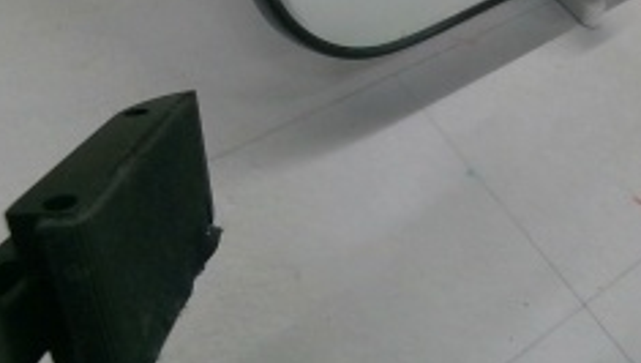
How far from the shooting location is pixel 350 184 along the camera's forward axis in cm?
17.4

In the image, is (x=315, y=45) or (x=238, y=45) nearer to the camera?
(x=315, y=45)

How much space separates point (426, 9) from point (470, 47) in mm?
41

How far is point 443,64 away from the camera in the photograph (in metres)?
0.197

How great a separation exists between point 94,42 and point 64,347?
0.477 feet

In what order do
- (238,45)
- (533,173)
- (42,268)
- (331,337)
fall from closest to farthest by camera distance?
1. (42,268)
2. (331,337)
3. (533,173)
4. (238,45)

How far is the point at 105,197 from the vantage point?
0.074 metres

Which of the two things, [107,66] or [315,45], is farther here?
[107,66]

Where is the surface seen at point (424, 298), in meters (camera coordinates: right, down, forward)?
(0.028, 0.031, 0.157)

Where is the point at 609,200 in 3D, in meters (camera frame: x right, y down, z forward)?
(0.088, 0.006, 0.171)

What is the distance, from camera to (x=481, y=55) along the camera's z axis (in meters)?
0.199

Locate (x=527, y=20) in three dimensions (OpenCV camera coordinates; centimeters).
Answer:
(7.5, -5.9, 20.7)

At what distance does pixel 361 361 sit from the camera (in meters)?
0.149

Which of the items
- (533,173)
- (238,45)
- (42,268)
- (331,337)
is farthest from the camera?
(238,45)

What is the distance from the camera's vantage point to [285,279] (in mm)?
160

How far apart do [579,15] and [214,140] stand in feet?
0.448

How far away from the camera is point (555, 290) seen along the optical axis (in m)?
0.157

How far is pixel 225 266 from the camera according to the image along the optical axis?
0.531 ft

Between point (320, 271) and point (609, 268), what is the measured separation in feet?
0.270

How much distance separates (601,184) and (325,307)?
0.093 m

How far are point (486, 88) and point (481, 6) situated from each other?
0.096ft

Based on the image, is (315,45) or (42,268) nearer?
(42,268)

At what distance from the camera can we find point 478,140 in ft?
0.596
